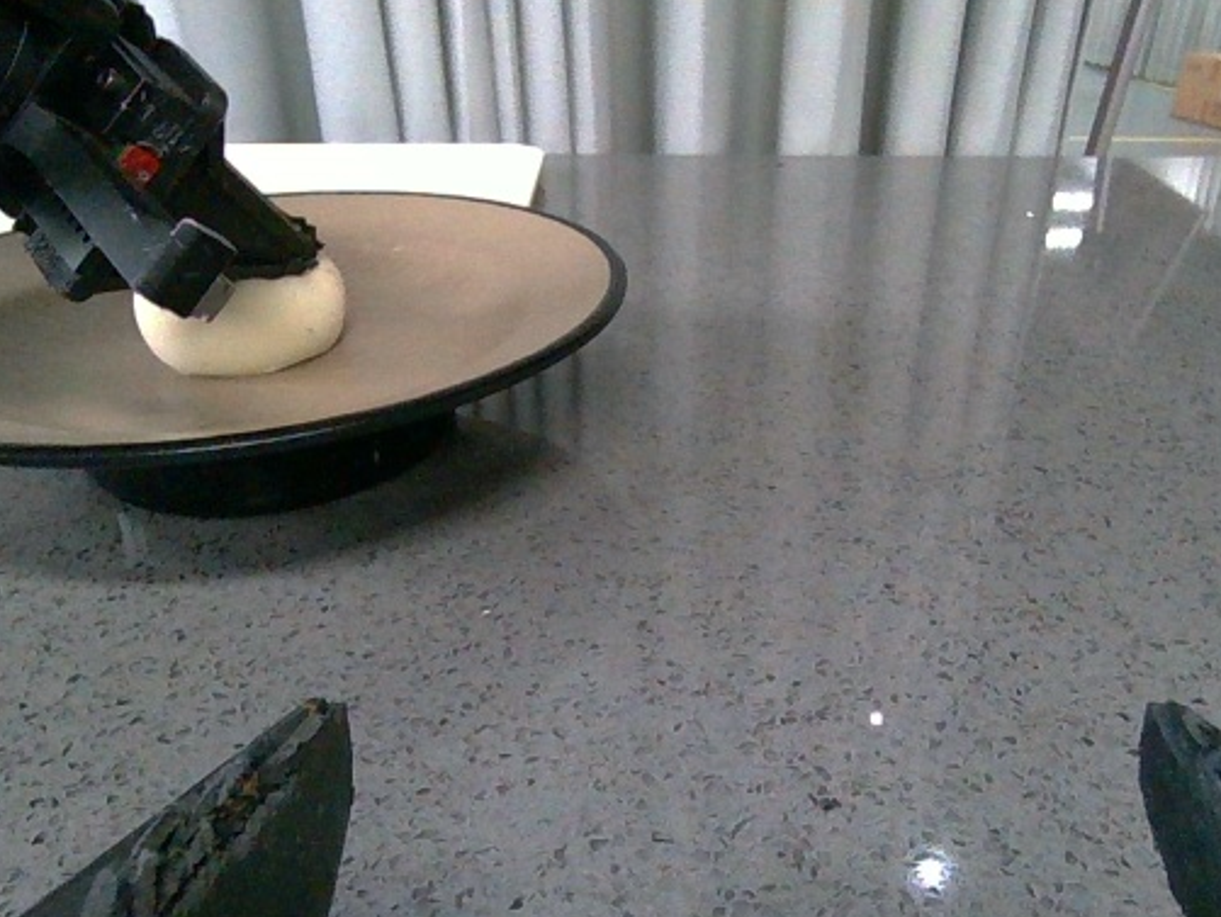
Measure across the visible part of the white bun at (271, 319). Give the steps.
Physical size ≈ 5.6 cm
Opposite edges: (148, 345), (343, 304)
Apparent size = sqrt((343 - 148)^2 + (345 - 304)^2) = 199 px
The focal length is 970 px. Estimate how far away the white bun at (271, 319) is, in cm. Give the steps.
Distance from the camera = focal length * physical size / apparent size = 970 * 5.6 / 199 = 27.3 cm
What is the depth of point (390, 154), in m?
0.650
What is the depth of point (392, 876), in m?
0.163
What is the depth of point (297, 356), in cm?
28.9
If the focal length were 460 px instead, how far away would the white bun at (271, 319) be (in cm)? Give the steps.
Distance from the camera = focal length * physical size / apparent size = 460 * 5.6 / 199 = 12.9 cm
